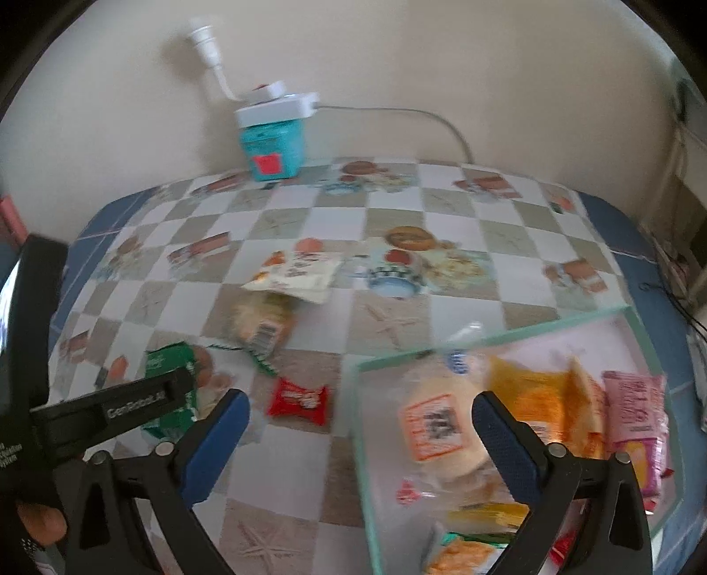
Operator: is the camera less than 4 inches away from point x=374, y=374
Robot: No.
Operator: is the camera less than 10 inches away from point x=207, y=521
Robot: Yes.
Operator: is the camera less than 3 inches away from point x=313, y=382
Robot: No.
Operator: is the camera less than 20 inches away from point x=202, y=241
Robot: Yes.
